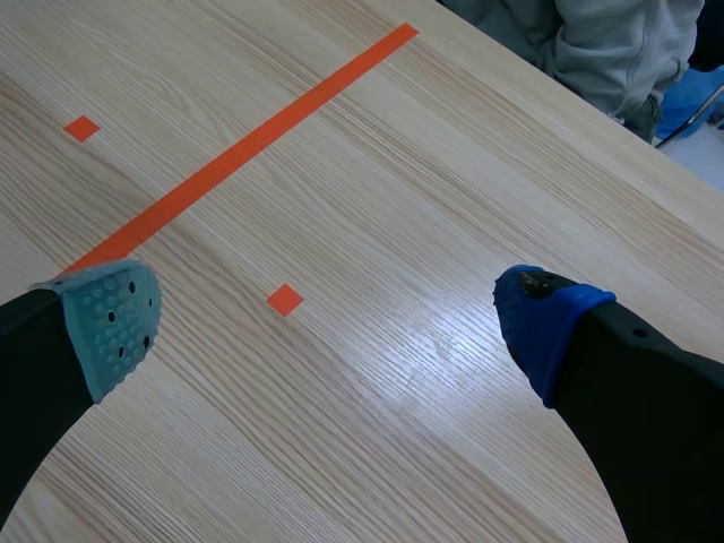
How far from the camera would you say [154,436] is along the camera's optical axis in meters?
0.27

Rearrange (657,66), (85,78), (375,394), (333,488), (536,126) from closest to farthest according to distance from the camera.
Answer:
1. (333,488)
2. (375,394)
3. (85,78)
4. (536,126)
5. (657,66)

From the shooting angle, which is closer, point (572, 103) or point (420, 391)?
point (420, 391)

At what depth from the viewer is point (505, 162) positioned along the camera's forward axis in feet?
1.39

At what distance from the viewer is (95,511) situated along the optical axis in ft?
0.81

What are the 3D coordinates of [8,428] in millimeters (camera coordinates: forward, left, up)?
(77, 64, -28)

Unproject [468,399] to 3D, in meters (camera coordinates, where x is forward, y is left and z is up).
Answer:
(0.319, -0.072, -0.094)

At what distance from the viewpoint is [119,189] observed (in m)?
0.33

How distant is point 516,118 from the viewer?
0.45 metres

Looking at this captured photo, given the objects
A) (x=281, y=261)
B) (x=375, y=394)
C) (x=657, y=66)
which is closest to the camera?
(x=375, y=394)

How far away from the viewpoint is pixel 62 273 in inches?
11.75

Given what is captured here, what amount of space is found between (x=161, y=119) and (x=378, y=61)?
0.717 feet

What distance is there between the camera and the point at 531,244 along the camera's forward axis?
0.39 metres

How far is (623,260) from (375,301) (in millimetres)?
240

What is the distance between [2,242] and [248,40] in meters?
0.28

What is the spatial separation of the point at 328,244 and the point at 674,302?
31.3cm

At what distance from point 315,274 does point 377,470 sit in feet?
0.47

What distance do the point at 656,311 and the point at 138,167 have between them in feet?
1.48

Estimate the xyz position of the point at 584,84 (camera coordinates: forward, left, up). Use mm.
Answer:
(639, -315, 270)

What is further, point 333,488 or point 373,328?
point 373,328

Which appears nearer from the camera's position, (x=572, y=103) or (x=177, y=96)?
(x=177, y=96)

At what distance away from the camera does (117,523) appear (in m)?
0.25

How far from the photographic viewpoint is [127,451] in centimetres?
26.3
